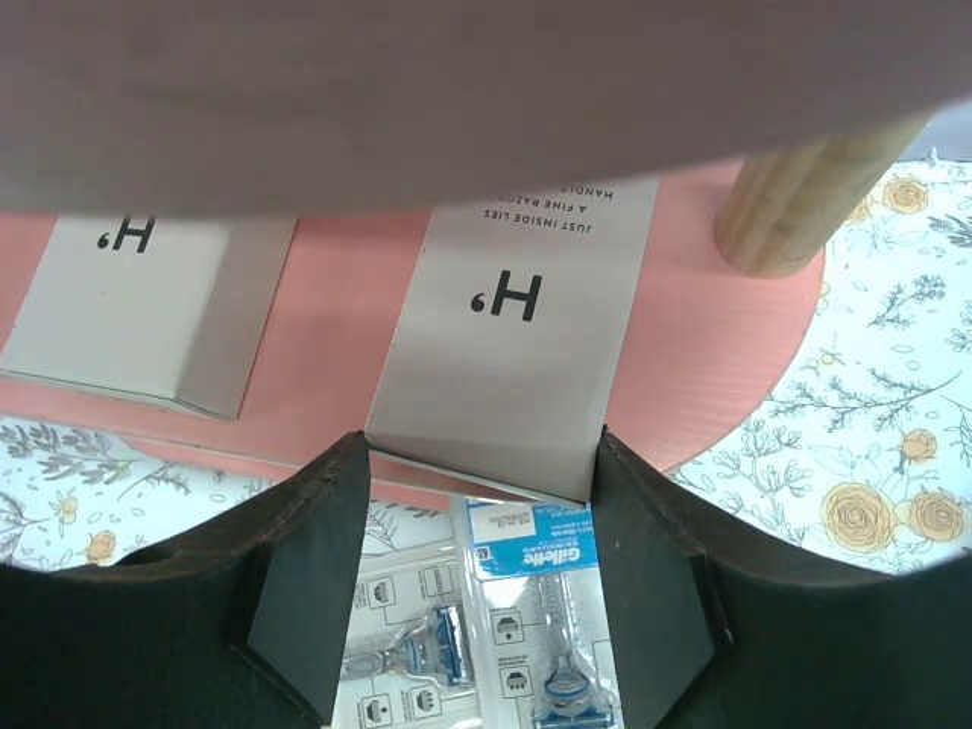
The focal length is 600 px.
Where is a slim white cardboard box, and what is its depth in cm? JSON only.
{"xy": [494, 388], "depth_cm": 14.0}
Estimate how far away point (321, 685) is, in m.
0.103
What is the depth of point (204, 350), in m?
0.162
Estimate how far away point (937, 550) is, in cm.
32.0
